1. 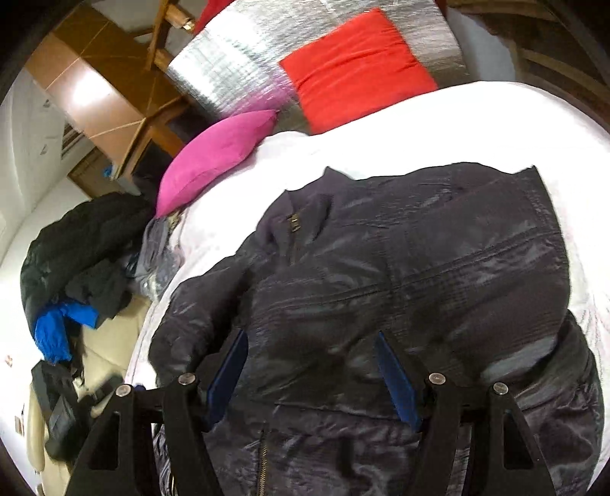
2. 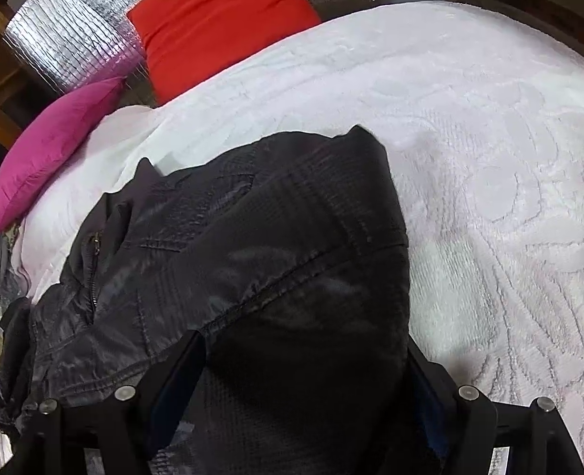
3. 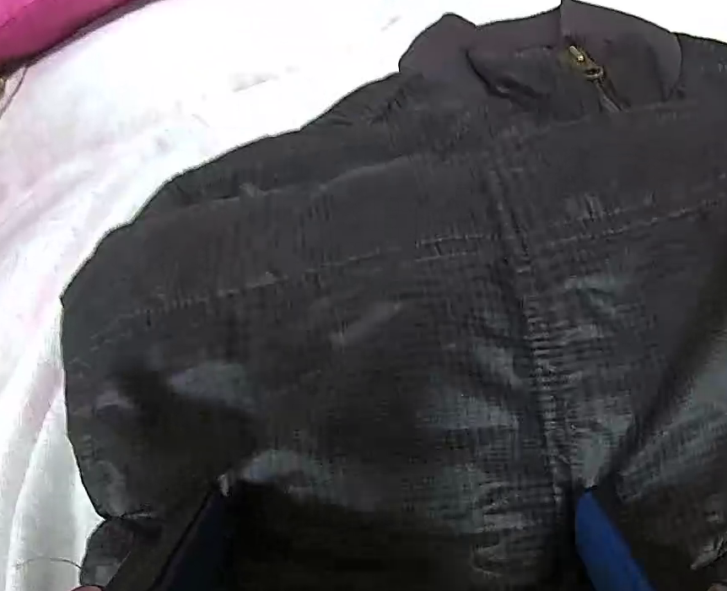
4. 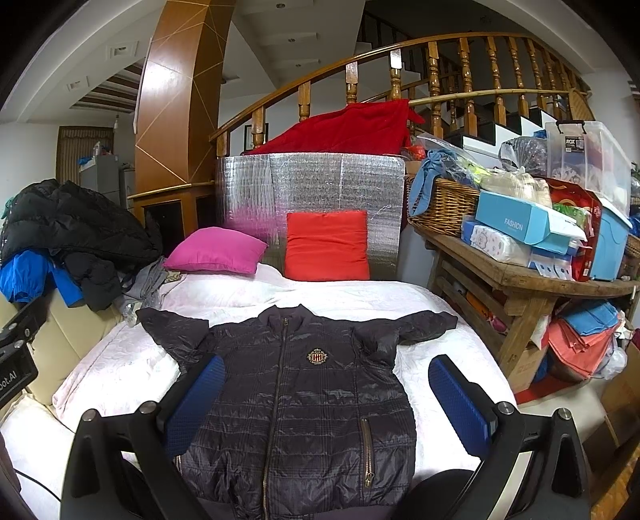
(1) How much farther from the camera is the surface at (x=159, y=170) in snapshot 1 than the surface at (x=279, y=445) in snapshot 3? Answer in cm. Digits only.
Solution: 65.0
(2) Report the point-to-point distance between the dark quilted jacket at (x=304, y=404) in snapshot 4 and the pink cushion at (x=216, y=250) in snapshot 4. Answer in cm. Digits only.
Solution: 66.3
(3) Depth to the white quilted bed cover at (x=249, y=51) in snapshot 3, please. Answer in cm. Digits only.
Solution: 38.9
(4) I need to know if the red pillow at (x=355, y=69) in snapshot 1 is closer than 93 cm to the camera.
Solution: Yes.
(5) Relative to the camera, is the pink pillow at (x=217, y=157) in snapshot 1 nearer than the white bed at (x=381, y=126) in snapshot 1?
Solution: No.
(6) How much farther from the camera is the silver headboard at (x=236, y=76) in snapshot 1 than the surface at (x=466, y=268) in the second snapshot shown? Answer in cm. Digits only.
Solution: 51.3
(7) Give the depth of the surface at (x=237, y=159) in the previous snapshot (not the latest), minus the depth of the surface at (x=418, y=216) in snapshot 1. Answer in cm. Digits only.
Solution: 5.9
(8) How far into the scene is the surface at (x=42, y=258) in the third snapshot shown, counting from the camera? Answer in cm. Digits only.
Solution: 28.8
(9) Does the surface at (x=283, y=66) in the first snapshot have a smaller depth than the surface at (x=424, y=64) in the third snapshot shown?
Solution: No.
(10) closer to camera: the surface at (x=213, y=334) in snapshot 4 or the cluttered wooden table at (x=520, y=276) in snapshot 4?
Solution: cluttered wooden table at (x=520, y=276) in snapshot 4
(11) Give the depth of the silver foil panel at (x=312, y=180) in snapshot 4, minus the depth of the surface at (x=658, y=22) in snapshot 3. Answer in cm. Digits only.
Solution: 84.5
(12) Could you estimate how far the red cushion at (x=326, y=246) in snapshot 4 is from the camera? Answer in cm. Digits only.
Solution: 113.3
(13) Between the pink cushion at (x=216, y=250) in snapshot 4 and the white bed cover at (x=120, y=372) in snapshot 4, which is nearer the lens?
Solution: white bed cover
